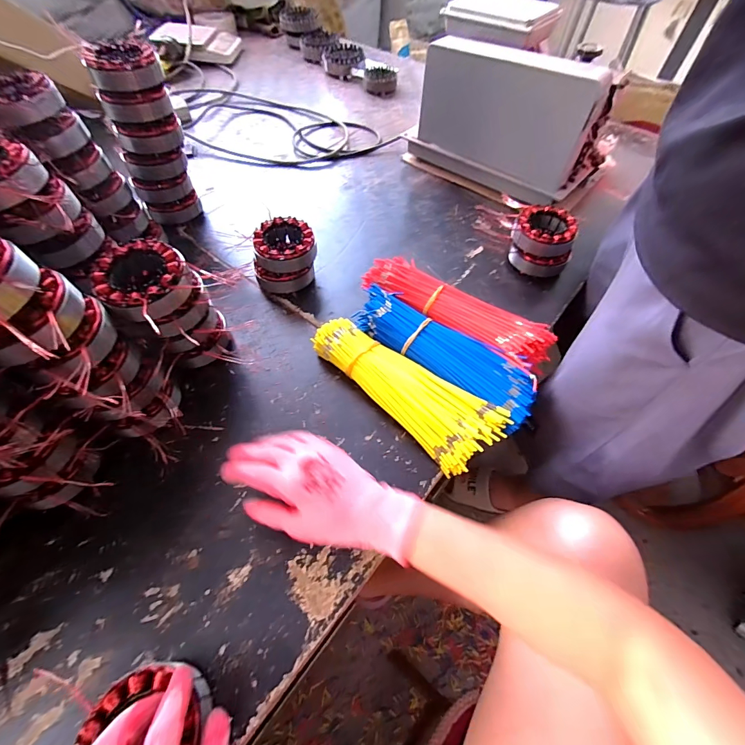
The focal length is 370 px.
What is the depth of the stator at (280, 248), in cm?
53.5
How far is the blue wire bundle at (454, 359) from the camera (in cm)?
47.4
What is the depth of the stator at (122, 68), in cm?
49.1
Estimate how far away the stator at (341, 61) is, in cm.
104.3
